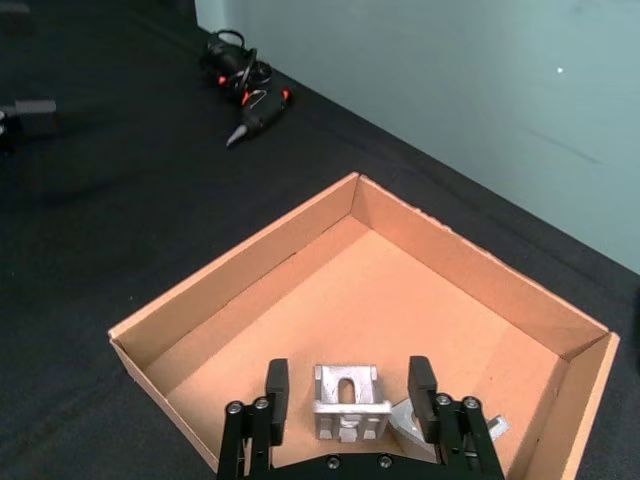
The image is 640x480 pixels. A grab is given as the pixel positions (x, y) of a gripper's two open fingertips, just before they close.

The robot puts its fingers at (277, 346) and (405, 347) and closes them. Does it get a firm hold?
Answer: No

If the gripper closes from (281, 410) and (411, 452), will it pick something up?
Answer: Yes

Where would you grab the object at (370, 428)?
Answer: [[283, 427], [406, 435]]

